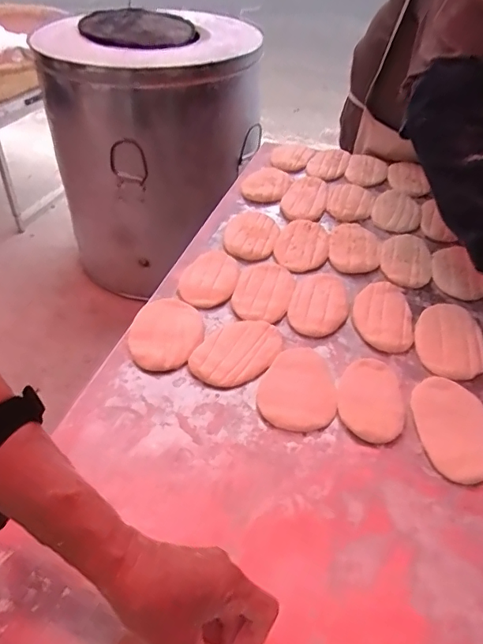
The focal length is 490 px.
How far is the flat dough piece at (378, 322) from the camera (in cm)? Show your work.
Opposite edges: (385, 281), (385, 353)
Actual span ≈ 9.7 cm
Span in pixels = 353 − 281 = 72 px
Depth = focal length × actual span ÷ span in pixels = 490 × 9.7 ÷ 72 = 66.0 cm
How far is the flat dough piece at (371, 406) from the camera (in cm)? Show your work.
Opposite edges: (372, 358), (372, 444)
Actual span ≈ 9.7 cm
Span in pixels = 444 − 358 = 86 px
Depth = focal length × actual span ÷ span in pixels = 490 × 9.7 ÷ 86 = 55.3 cm
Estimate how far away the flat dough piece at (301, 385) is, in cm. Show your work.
Opposite edges: (299, 347), (299, 432)
Actual span ≈ 9.9 cm
Span in pixels = 432 − 347 = 85 px
Depth = focal length × actual span ÷ span in pixels = 490 × 9.9 ÷ 85 = 57.1 cm
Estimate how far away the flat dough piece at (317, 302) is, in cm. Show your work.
Opposite edges: (319, 273), (319, 338)
Actual span ≈ 8.9 cm
Span in pixels = 338 − 273 = 65 px
Depth = focal length × actual span ÷ span in pixels = 490 × 8.9 ÷ 65 = 67.1 cm
